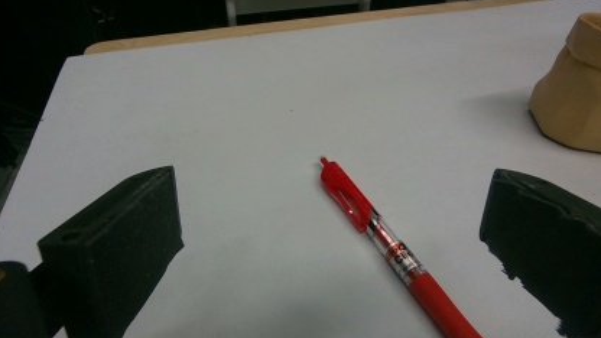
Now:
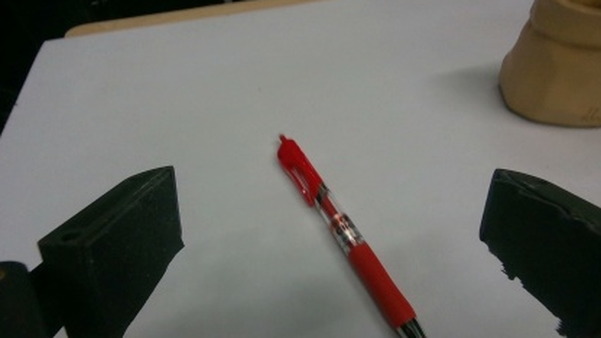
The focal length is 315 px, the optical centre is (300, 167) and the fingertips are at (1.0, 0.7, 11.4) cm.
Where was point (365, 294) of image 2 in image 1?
[423, 316]
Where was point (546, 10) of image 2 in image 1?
[587, 39]
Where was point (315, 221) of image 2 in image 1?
[367, 248]
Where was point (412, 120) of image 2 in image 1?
[448, 145]
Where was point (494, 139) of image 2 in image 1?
[534, 165]
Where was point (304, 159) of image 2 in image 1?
[350, 184]
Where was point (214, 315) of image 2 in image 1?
out of view
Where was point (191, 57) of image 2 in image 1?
[217, 75]
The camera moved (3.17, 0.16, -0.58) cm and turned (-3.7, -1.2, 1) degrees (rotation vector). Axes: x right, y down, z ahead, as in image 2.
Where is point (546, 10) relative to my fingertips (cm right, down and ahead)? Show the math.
Same point in image 1: (587, 39)
Lens distortion: small
With the camera's turn undone = (587, 39) rotated by (3.7, 1.2, -1) degrees = (606, 6)
Disparity in x = 606 - 546 = 60 px
Pixels from centre = 606 - 300 = 306 px
Depth = (focal length · move right - pixels from centre · move ahead) / disparity = (315 · 3.17 - 306 · (-0.58)) / 60 = (998.55 - (-177.48)) / 60 = 1176.03 / 60 = 19.6 cm
Right of the camera ≈ 15.5 cm
Down from the camera ≈ -9.8 cm
Offset = (right, down, depth) - fingertips = (15.5, -9.8, 19.6) - (1.0, 0.7, 11.4) = (14.5, -10.5, 8.2) cm
Between the fingers? no
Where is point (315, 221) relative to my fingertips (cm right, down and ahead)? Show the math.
Same point in image 1: (367, 248)
Lens distortion: small
With the camera's turn undone = (367, 248) rotated by (3.7, 1.2, -1) degrees = (374, 226)
Disparity in x = 374 - 315 = 59 px
Pixels from centre = 374 - 300 = 74 px
Depth = (focal length · move right - pixels from centre · move ahead) / disparity = (315 · 3.17 - 74 · (-0.58)) / 59 = (998.55 - (-42.92)) / 59 = 1041.47 / 59 = 17.7 cm
Right of the camera = (x - centre x) · depth / focal length = (315 - 300) · 17.7 / 315 = 0.8 cm
Down from the camera = (y - centre y) · depth / focal length = (221 - 167) · 17.7 / 315 = 3.0 cm
Offset = (right, down, depth) - fingertips = (0.8, 3.0, 17.7) - (1.0, 0.7, 11.4) = (-0.2, 2.3, 6.3) cm
Between the fingers? no
